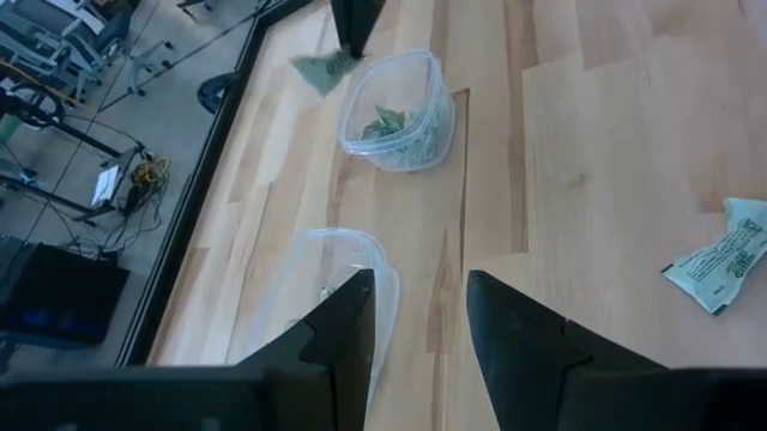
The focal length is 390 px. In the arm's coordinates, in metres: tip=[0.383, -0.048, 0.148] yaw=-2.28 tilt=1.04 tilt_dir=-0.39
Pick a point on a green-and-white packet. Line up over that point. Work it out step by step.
Green-and-white packet: at (710, 271)
Spot straight below the gripper: (529, 383)
Error right in the picture: about 0.095 m
Error up in the picture: about 0.038 m
Picture right, in the arm's axes = (cos(yaw), sin(yaw)) = (cos(-2.28), sin(-2.28)) = (-0.651, -0.759)
Picture up, in the arm's axes = (-sin(yaw), cos(yaw)) = (0.759, -0.651)
Move = error right * picture right + error up * picture up = 0.095 * (-0.651, -0.759) + 0.038 * (0.759, -0.651) = (-0.033, -0.097) m
Target = tip + move = (0.383, -0.048) + (-0.033, -0.097) = (0.350, -0.145) m
Distance to move = sqrt((-0.033)^2 + (-0.097)^2) = 0.102 m
Lined up already (within 0.02 m)? 0.102 >= 0.02, so no
